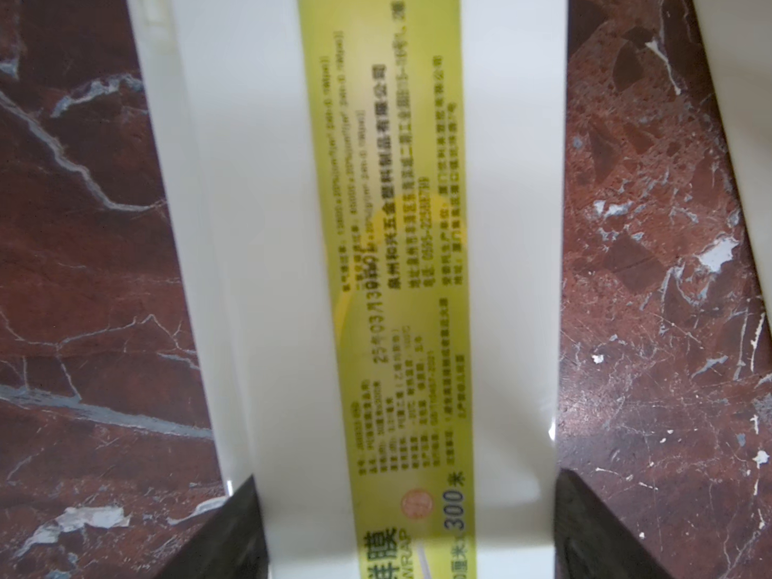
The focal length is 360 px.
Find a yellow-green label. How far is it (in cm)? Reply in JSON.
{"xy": [382, 32], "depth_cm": 6.5}
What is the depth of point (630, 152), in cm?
16.7
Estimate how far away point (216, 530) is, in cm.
7.3
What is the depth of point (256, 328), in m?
0.074
